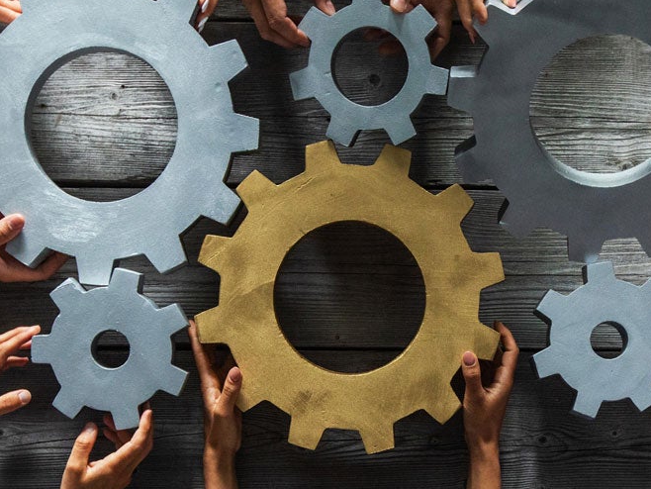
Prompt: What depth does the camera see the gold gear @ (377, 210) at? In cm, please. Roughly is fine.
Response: It's 100 centimeters away.

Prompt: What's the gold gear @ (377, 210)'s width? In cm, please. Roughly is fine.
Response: Something like 31 centimeters.

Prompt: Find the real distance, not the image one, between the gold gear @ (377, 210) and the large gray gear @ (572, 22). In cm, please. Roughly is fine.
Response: 26 centimeters

